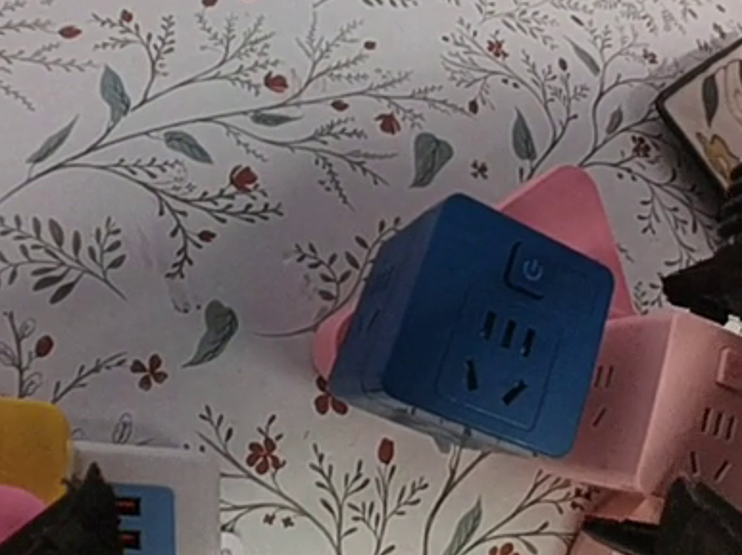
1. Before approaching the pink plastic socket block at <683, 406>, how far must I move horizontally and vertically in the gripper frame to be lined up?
Right 9.0 centimetres; down 4.9 centimetres
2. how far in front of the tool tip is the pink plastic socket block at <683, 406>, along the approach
7.4 centimetres
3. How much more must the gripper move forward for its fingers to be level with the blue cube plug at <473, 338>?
7.2 centimetres
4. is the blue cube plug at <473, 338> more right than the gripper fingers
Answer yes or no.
Yes
